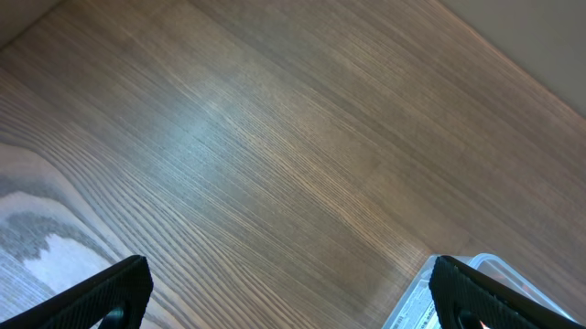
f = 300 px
Input: How far must you still advance to be level with the container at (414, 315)? Measure in cm.
Output: About 18.4 cm
Input: how far is the container off the gripper centerline, left or right? Measure in cm.
Output: Right: 15.4 cm
Input: Please tell me if, in the camera image, the end effector must shift up or down to be aimed at the container.
Output: Down
